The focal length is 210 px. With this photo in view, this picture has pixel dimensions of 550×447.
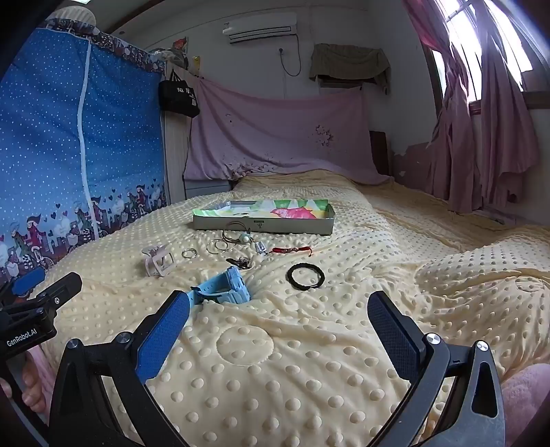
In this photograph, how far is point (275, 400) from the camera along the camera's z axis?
0.384 ft

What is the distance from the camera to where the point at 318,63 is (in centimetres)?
155.9

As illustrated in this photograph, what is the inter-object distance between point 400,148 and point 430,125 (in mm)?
557

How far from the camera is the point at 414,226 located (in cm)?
65.1

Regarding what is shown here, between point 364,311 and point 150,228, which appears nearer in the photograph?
point 364,311

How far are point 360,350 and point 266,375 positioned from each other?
79 mm

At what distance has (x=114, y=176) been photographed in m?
0.873

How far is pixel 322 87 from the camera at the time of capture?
1.734 meters

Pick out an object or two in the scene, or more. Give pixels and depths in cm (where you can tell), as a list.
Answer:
- bed (275,378): 13.4 cm
- blue watch (225,287)

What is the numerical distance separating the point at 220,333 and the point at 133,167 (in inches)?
49.67

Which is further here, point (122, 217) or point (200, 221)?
point (122, 217)

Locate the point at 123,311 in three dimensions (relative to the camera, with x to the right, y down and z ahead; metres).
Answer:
(-0.218, 0.113, 0.229)

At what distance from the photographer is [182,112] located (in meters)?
1.387

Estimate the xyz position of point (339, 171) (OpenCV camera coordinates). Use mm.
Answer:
(485, -470, 1541)

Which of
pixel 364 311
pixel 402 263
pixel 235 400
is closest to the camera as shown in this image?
pixel 235 400

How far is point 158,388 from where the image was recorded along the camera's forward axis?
116 mm

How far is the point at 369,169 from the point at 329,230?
62.91 inches

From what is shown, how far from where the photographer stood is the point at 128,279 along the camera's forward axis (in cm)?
29.5
